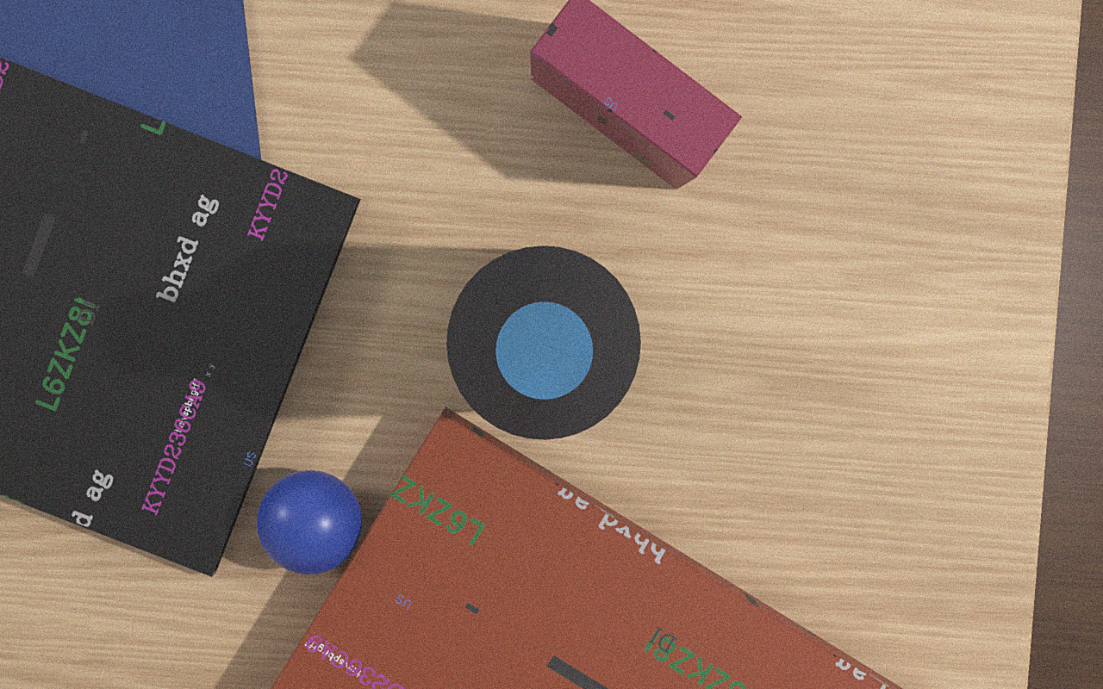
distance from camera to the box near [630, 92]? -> 23.6 in.
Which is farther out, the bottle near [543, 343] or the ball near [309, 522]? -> The ball.
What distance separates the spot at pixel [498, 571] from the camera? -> 26.3 in.
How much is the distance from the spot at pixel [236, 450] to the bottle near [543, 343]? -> 8.7 in.
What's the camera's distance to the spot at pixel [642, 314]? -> 27.3 in.
